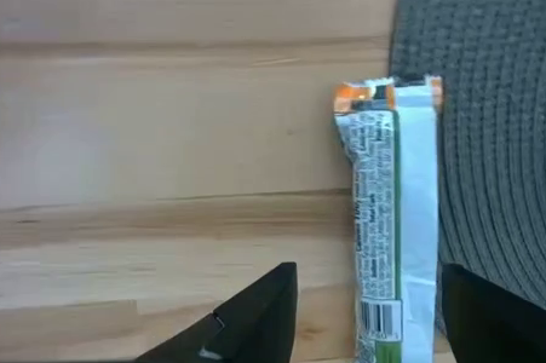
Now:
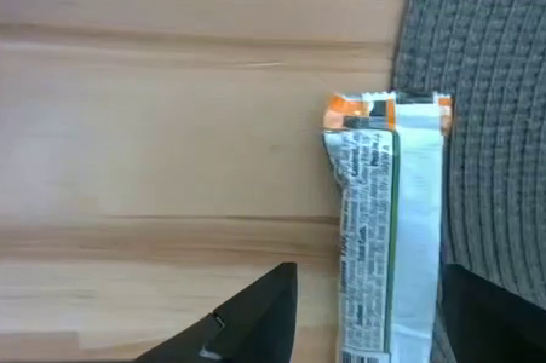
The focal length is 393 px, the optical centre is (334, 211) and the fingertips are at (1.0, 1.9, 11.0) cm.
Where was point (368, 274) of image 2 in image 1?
[379, 232]
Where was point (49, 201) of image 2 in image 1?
[106, 189]
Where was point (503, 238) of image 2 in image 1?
[495, 199]
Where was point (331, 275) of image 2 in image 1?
[347, 239]
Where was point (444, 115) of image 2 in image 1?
[436, 94]
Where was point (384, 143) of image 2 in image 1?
[386, 121]
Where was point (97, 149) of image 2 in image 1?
[143, 143]
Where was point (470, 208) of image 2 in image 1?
[464, 174]
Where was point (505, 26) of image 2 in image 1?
[484, 13]
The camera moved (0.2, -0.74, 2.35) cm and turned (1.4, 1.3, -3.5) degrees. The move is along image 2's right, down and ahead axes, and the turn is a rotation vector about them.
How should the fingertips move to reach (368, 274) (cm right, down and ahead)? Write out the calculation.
Same point in image 1: (379, 232)
Lens distortion: small
Without the rotation = (379, 232) rotated by (-1.4, -1.3, 3.5) degrees = (368, 244)
Disparity in y = 244 - 274 = -30 px
Pixels from centre = 244 - 211 = 33 px
Depth = (focal length * move down - pixels from centre * move ahead) / disparity = (393 * (-0.74) - 33 * 2.35) / (-30) = (-290.82 - 77.55) / (-30) = -368.37 / (-30) = 12.3 cm
Right of the camera = (x - centre x) * depth / focal length = (368 - 334) * 12.3 / 393 = 1.1 cm
Down from the camera = (y - centre y) * depth / focal length = (274 - 211) * 12.3 / 393 = 2.0 cm
From the fingertips = (right, down, depth) - fingertips = (1.1, 2.0, 12.3) - (1.0, 1.9, 11.0) = (0.1, 0.1, 1.3) cm
Between the fingers? maybe
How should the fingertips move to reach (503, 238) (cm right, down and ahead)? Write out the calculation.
Same point in image 1: (495, 199)
Lens distortion: small
Without the rotation = (495, 199) rotated by (-1.4, -1.3, 3.5) degrees = (485, 218)
Disparity in y = 218 - 238 = -20 px
Pixels from centre = 218 - 211 = 7 px
Depth = (focal length * move down - pixels from centre * move ahead) / disparity = (393 * (-0.74) - 7 * 2.35) / (-20) = (-290.82 - 16.45) / (-20) = -307.27 / (-20) = 15.4 cm
Right of the camera = (x - centre x) * depth / focal length = (503 - 334) * 15.4 / 393 = 6.6 cm
Down from the camera = (y - centre y) * depth / focal length = (238 - 211) * 15.4 / 393 = 1.1 cm
From the fingertips = (right, down, depth) - fingertips = (6.6, 1.1, 15.4) - (1.0, 1.9, 11.0) = (5.6, -0.8, 4.4) cm
Between the fingers? no
